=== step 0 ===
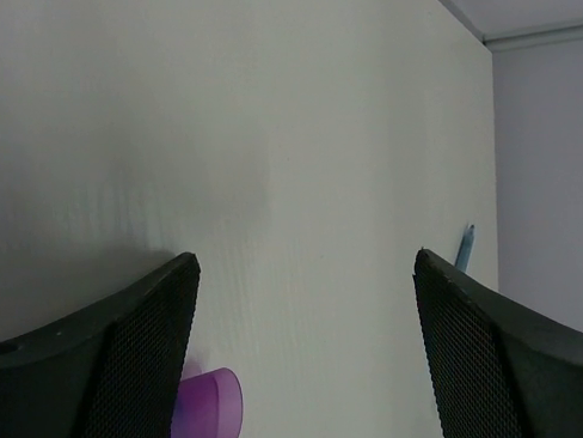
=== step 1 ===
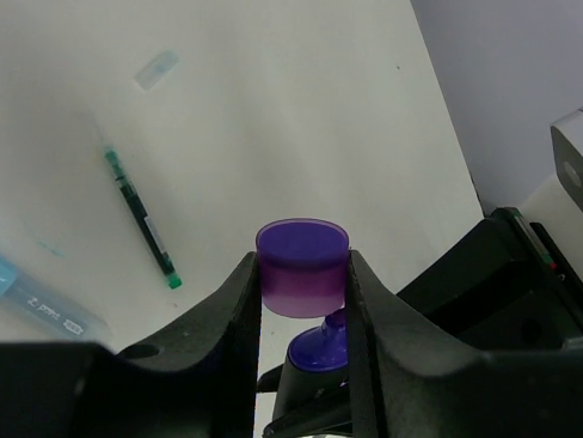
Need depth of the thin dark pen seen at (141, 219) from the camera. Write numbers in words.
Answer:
thirty-five centimetres
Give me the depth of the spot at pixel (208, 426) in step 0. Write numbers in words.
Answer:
fourteen centimetres
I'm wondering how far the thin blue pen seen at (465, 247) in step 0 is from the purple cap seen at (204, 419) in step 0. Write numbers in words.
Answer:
forty-four centimetres
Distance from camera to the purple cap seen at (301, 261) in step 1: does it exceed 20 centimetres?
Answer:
no
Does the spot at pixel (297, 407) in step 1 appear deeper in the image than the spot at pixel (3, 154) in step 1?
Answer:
no
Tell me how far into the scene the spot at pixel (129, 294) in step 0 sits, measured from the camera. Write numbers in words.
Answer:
eleven centimetres
